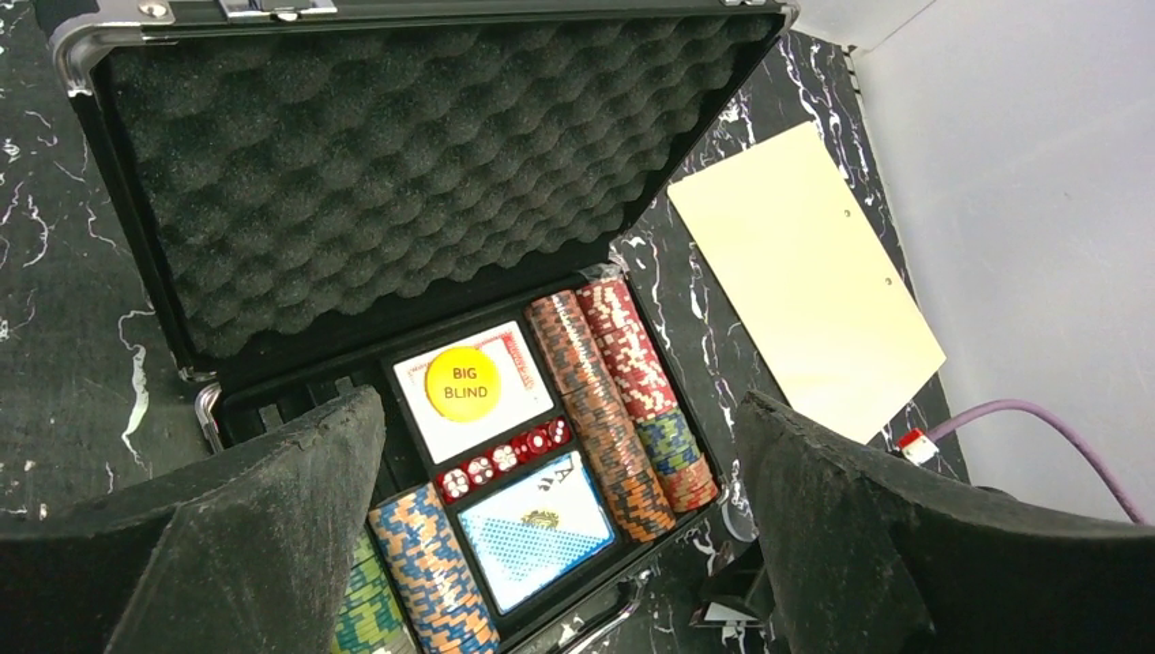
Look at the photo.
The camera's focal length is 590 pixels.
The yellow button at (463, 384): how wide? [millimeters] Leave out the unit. 47
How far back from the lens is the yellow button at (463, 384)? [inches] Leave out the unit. 14.7
